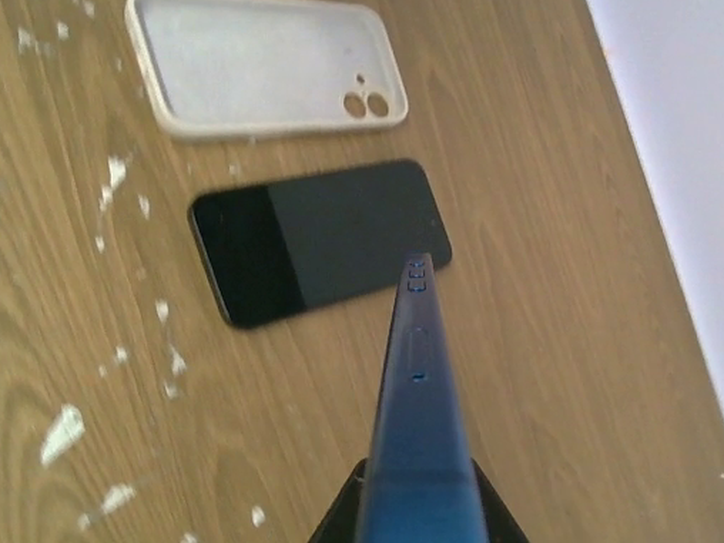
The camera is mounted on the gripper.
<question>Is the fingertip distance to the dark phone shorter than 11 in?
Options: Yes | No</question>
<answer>Yes</answer>
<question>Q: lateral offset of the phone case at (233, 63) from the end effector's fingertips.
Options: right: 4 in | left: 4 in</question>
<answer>left: 4 in</answer>
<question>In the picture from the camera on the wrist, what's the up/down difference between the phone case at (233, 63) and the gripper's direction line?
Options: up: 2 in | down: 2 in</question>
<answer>up: 2 in</answer>
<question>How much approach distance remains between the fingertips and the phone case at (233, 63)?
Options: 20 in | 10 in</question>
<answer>10 in</answer>
